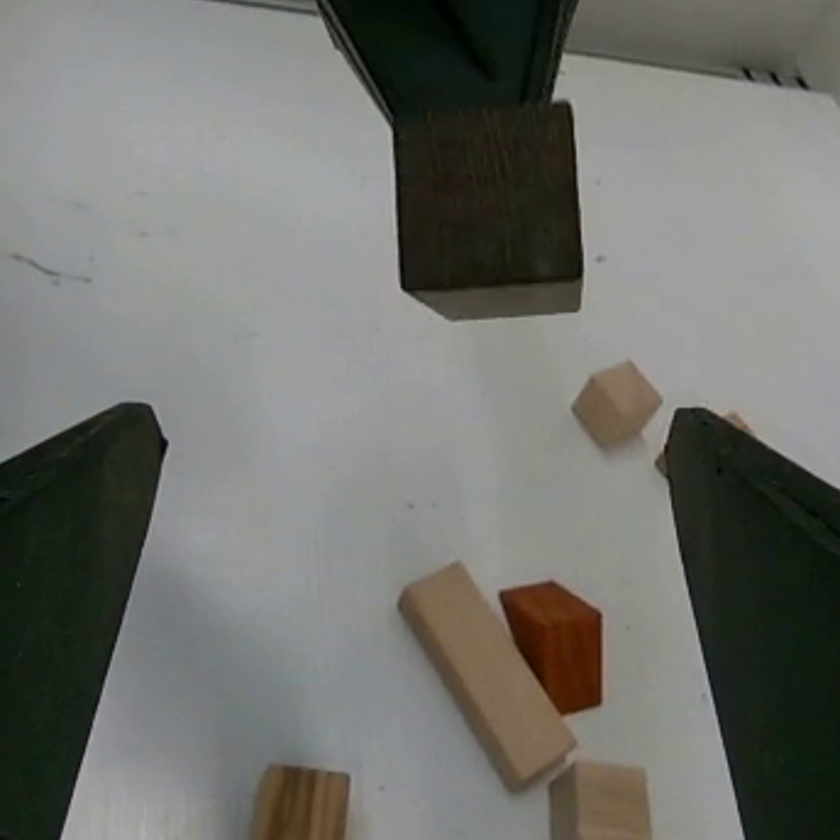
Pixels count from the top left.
[request] left or right to line up w/ the small tan cube at [616, 399]?
[reply] right
[request] How far am I from the dark block at [487, 177], measured at the fingertips in centimeters?
[reply] 4.2
[request] Tell me the along-axis distance from the gripper's tips to the small tan cube at [616, 399]. (Unit: centimeters)
[reply] 20.1
